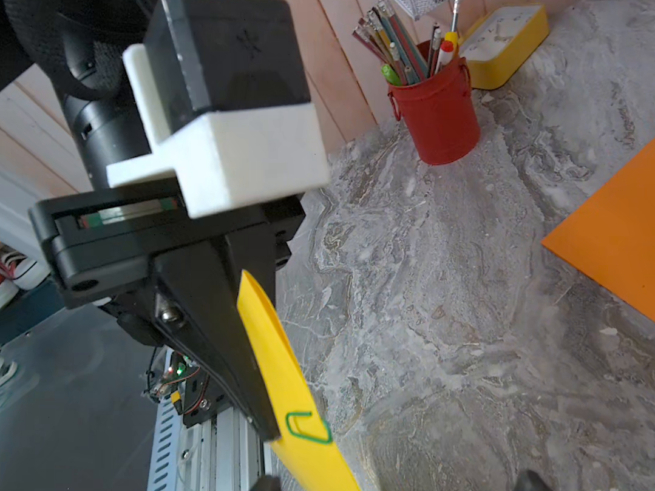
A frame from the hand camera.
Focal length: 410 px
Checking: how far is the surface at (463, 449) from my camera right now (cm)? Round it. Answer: Roughly 31cm from the viewpoint.
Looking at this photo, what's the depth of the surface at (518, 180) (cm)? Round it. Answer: Estimated at 45cm.
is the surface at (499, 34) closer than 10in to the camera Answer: no
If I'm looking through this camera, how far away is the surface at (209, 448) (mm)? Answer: It's about 468mm away.
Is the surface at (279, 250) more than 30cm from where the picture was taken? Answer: no
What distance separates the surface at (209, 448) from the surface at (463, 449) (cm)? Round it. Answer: It comes to 29cm.
